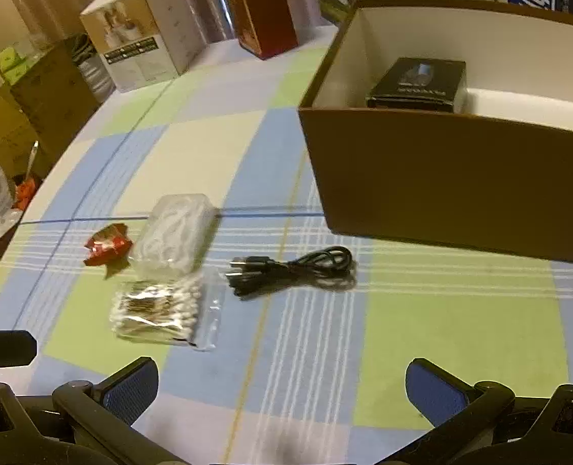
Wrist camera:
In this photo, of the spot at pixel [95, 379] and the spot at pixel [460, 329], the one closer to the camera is the spot at pixel [460, 329].
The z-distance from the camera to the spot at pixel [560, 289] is 22.9 centimeters.
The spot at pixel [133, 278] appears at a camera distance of 33.8 centimeters.
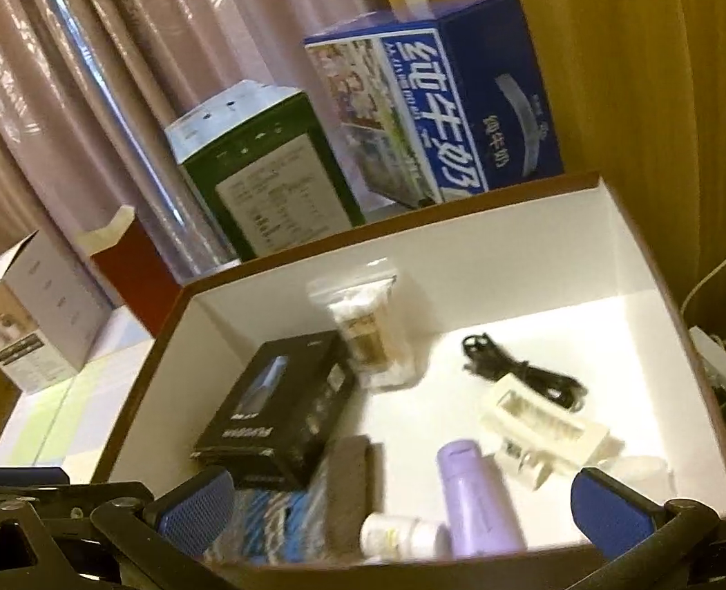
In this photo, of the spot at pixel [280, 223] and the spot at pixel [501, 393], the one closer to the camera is the spot at pixel [501, 393].
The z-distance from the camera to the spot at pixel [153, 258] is 58.4 centimeters.
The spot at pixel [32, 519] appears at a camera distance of 7.0 centimeters.
